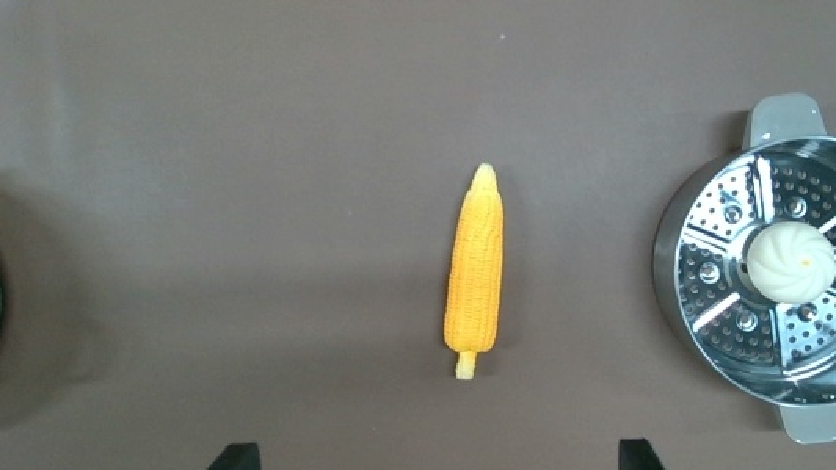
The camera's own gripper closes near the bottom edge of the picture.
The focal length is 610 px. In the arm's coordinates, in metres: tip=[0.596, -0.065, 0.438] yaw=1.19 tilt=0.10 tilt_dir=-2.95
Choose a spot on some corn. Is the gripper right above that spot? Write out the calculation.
Corn: at (479, 278)
Going straight down, the gripper lands at: (490, 278)
Error right in the picture: about -0.010 m
Error up in the picture: about 0.001 m
Picture right, in the arm's axes = (cos(yaw), sin(yaw)) = (cos(1.19), sin(1.19)) = (0.372, 0.928)
Picture up, in the arm's axes = (-sin(yaw), cos(yaw)) = (-0.928, 0.372)
Move = error right * picture right + error up * picture up = -0.010 * (0.372, 0.928) + 0.001 * (-0.928, 0.372) = (-0.005, -0.009) m
Target = tip + move = (0.596, -0.065) + (-0.005, -0.009) = (0.591, -0.074) m
Distance to move = sqrt((-0.005)^2 + (-0.009)^2) = 0.010 m
Lined up (within 0.02 m)? 0.010 < 0.02, so yes
